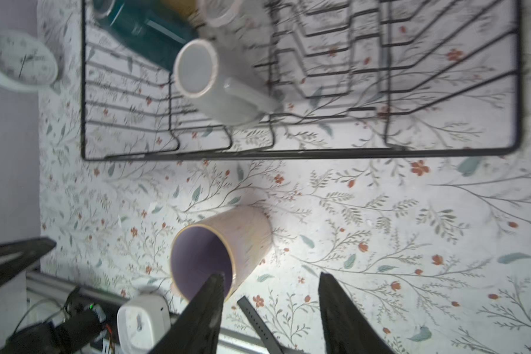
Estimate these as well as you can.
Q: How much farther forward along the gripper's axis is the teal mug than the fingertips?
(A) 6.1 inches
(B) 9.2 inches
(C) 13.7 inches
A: (B) 9.2 inches
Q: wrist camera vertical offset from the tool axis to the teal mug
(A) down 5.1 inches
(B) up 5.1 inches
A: (B) up 5.1 inches
